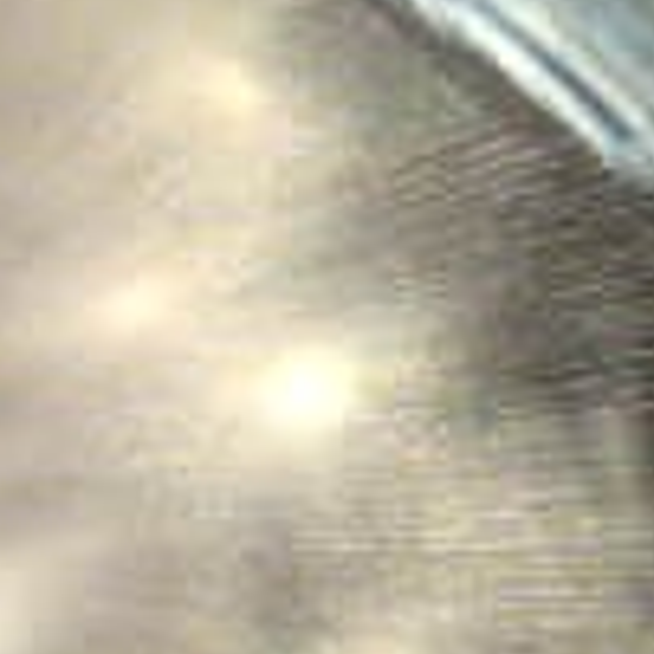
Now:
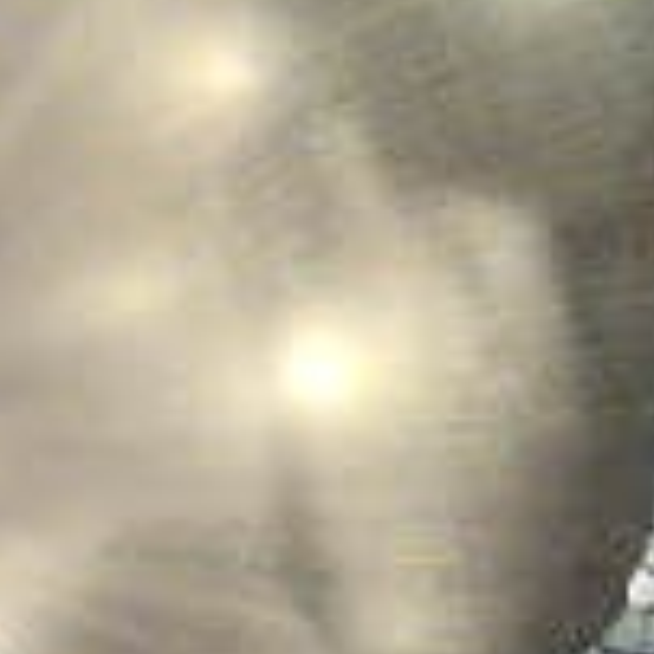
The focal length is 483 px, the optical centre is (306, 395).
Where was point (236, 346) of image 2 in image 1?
[17, 27]
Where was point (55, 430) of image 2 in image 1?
out of view
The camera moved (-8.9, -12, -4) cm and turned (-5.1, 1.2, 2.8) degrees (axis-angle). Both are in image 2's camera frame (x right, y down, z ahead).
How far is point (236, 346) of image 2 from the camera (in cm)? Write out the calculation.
Same point in image 1: (17, 27)
Lens distortion: too large to triangulate
Depth by eye ≈ 15.5 cm
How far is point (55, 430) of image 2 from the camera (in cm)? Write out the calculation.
Same point in image 1: out of view, so can't triangulate
Depth by eye ≈ 23.5 cm
